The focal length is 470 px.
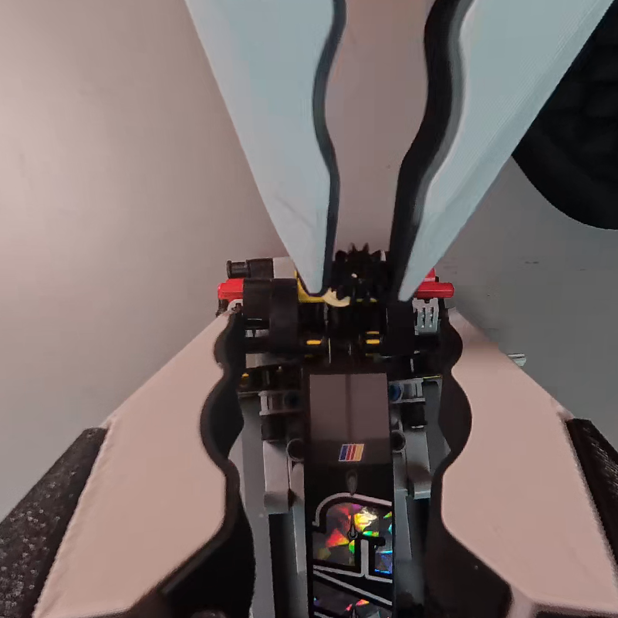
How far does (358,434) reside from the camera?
12.2 centimetres

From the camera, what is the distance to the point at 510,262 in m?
0.190

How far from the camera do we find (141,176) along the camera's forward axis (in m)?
0.201

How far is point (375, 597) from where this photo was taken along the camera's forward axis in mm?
115

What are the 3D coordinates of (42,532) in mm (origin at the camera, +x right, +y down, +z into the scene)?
(-39, 34, 71)

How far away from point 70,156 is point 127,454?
155 millimetres

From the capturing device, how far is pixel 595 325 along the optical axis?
183 millimetres

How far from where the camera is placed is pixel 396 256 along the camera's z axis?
9.6 centimetres

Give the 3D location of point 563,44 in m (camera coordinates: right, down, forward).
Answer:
(0.040, -0.040, 0.074)

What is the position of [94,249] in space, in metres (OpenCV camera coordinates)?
(-0.080, -0.020, 0.194)

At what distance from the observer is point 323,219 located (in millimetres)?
89

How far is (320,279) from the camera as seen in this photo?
3.88 inches

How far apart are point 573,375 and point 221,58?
0.553ft

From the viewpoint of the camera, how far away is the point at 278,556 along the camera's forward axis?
15.9 cm

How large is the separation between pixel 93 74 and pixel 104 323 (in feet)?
0.333
